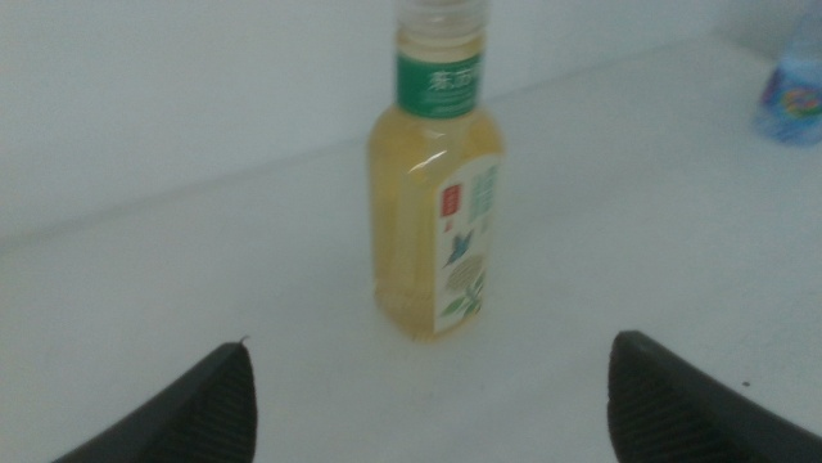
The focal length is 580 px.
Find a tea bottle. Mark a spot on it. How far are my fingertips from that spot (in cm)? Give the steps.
Where the fingertips would meet: at (430, 383), depth ≈ 11.9 cm
Tea bottle: at (437, 205), depth ≈ 28.5 cm
Forward = object depth - fingertip depth = 28.5 - 11.9 = 16.6 cm
Right of the fingertips ≈ 0.9 cm
Down from the fingertips ≈ -4.4 cm
Total distance = √(forward² + right² + down²) = √(16.6² + 0.9² + (-4.4)²) = 17.2 cm
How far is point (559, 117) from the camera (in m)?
0.570
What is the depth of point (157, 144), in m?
0.441
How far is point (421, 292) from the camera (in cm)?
33.1
